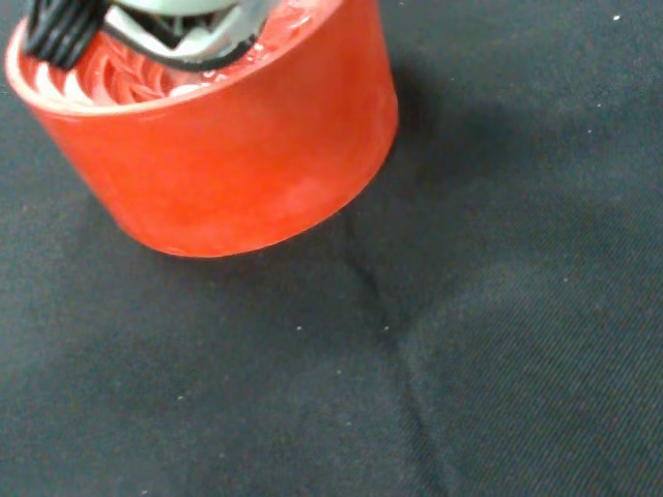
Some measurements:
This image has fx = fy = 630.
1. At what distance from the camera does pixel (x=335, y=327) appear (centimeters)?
roughly 14.8 centimeters
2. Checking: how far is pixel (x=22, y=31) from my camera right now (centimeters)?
roughly 16.6 centimeters
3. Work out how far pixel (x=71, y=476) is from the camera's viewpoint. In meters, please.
roughly 0.139 meters
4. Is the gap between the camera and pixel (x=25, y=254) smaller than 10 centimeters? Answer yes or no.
no
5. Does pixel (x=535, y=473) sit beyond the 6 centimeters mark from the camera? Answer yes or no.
yes
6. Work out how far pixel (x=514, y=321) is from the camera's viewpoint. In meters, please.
roughly 0.138 meters
